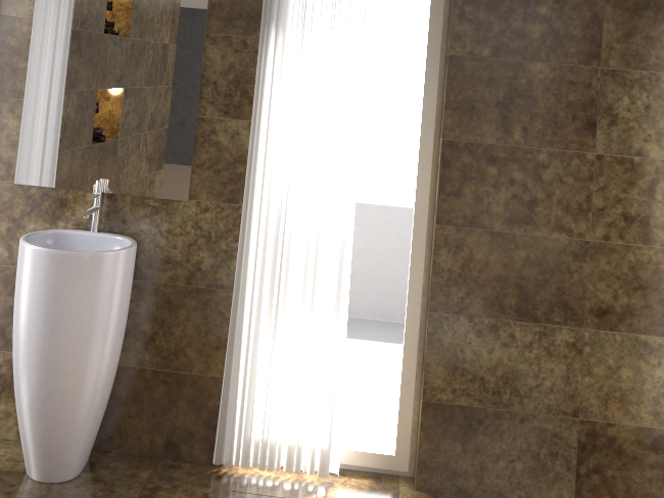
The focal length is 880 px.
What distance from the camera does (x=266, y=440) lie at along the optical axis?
3.96 m

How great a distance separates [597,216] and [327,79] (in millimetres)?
1253

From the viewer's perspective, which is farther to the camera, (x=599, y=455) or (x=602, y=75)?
(x=599, y=455)

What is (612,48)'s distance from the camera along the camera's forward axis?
364 cm

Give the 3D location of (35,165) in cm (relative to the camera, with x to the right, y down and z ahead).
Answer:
(-129, -35, 386)

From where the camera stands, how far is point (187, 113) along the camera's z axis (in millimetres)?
3783

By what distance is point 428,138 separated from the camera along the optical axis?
12.6 ft

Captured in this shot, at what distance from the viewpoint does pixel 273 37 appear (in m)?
3.70

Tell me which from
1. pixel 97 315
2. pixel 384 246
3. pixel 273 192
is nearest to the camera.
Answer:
pixel 97 315

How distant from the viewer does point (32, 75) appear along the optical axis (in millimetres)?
3787

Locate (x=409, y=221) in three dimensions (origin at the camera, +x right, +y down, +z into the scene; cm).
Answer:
(54, -19, 642)

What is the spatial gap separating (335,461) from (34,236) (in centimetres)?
155

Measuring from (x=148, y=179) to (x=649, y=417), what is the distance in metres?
2.27

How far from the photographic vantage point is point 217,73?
375 centimetres

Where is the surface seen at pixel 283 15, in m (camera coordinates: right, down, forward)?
(-0.21, -0.96, 3.65)

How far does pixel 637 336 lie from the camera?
3860mm

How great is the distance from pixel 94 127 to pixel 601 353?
2.31 meters

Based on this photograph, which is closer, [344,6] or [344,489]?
[344,6]

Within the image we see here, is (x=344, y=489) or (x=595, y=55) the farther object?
(x=344, y=489)

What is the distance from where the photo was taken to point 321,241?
385cm

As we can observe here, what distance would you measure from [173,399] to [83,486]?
47 centimetres

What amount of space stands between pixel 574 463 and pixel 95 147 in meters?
2.36

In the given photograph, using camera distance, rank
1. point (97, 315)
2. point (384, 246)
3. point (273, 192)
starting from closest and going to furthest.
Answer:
point (97, 315) → point (273, 192) → point (384, 246)
